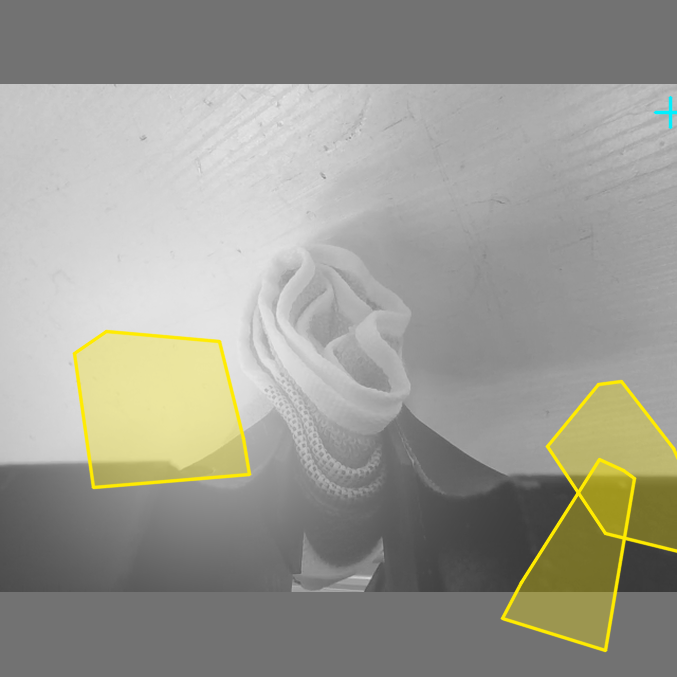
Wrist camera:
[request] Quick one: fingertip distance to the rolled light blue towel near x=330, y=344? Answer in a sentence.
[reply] It's 35 millimeters.
